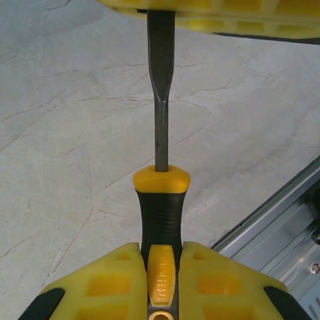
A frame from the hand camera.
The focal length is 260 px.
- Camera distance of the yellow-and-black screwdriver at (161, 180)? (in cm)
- Approximately 8cm.
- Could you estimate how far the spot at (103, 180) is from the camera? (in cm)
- Approximately 20cm.
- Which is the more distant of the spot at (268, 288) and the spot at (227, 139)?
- The spot at (227, 139).
